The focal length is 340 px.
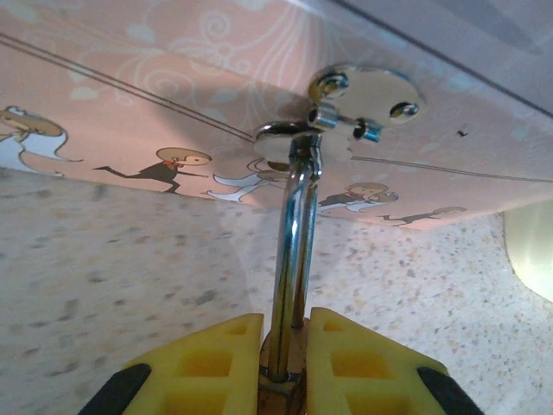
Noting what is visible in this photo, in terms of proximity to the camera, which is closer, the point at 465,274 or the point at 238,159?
the point at 238,159

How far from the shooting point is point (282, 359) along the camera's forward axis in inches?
2.90

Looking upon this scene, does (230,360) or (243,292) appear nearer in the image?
(230,360)

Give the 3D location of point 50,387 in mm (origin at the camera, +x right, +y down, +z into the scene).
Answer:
(-58, 46, 85)

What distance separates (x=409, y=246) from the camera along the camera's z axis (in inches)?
6.50

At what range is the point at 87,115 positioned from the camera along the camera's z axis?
0.071m

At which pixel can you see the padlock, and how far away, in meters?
(295, 246), 0.072 meters

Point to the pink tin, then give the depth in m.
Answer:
[129,104], 0.068 m

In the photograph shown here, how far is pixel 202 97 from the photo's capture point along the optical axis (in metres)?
0.066

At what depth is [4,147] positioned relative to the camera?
8.4cm

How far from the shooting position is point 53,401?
85mm

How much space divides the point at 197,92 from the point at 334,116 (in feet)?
0.091

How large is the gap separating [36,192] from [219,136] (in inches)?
2.28

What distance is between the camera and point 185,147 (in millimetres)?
85

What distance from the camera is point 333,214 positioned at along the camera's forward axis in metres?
0.140

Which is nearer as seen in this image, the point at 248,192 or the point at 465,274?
the point at 248,192

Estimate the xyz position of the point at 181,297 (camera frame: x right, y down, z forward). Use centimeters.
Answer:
(-3.0, 2.9, 10.6)

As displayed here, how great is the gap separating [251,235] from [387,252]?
0.070 meters

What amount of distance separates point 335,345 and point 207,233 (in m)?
0.062
